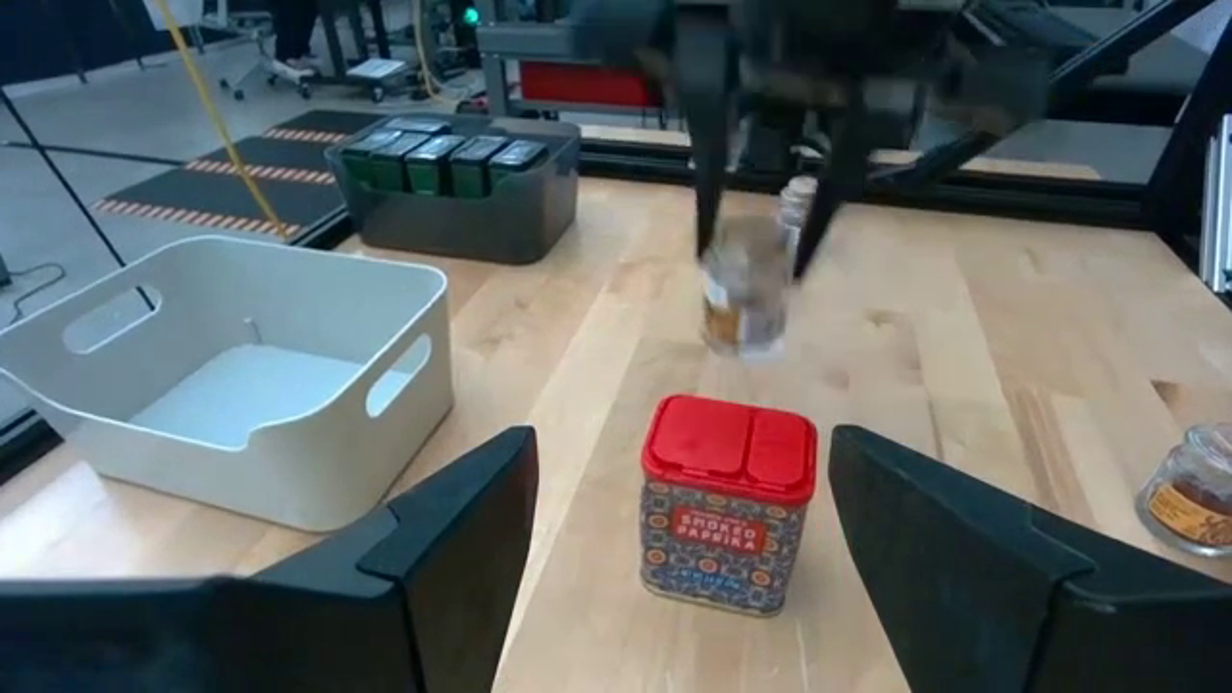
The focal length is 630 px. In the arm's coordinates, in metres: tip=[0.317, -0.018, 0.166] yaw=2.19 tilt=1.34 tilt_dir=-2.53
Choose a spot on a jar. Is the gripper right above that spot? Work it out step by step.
Jar: pixel (1186, 491)
Going straight down, the gripper lands: below the picture
Error right in the picture ≈ 0.254 m
Error up in the picture ≈ 0.122 m
Picture right, in the arm's axes = (cos(yaw), sin(yaw)) = (cos(2.19), sin(2.19)) = (-0.580, 0.814)
Picture up, in the arm's axes = (-sin(yaw), cos(yaw)) = (-0.814, -0.580)
Move = error right × picture right + error up × picture up = 0.254 × (-0.580, 0.814) + 0.122 × (-0.814, -0.580) = (-0.247, 0.136) m
New position = tip + move = (0.317, -0.018) + (-0.247, 0.136) = (0.070, 0.118) m
Distance to move = √((-0.247)² + 0.136²) = 0.282 m
Lined up (within 0.02 m)? 0.282 ≥ 0.02, so no
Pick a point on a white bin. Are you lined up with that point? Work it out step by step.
White bin: pixel (258, 403)
Going straight down, the gripper lands: below the picture
Error right in the picture ≈ -0.230 m
Error up in the picture ≈ 0.222 m
Picture right, in the arm's axes = (cos(yaw), sin(yaw)) = (cos(2.19), sin(2.19)) = (-0.580, 0.814)
Picture up, in the arm's axes = (-sin(yaw), cos(yaw)) = (-0.814, -0.580)
Move = error right × picture right + error up × picture up = -0.230 × (-0.580, 0.814) + 0.222 × (-0.814, -0.580) = (-0.047, -0.316) m
New position = tip + move = (0.317, -0.018) + (-0.047, -0.316) = (0.270, -0.334) m
Distance to move = √((-0.047)² + (-0.316)²) = 0.319 m
Lined up (within 0.02 m)? 0.319 ≥ 0.02, so no
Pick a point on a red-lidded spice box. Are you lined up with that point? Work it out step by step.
Red-lidded spice box: pixel (728, 453)
Going straight down, the gripper lands: below the picture
Error right in the picture ≈ 0.032 m
Error up in the picture ≈ 0.096 m
Picture right, in the arm's axes = (cos(yaw), sin(yaw)) = (cos(2.19), sin(2.19)) = (-0.580, 0.814)
Picture up, in the arm's axes = (-sin(yaw), cos(yaw)) = (-0.814, -0.580)
Move = error right × picture right + error up × picture up = 0.032 × (-0.580, 0.814) + 0.096 × (-0.814, -0.580) = (-0.097, -0.030) m
New position = tip + move = (0.317, -0.018) + (-0.097, -0.030) = (0.220, -0.048) m
Distance to move = √((-0.097)² + (-0.030)²) = 0.102 m
Lined up (within 0.02 m)? 0.102 ≥ 0.02, so no
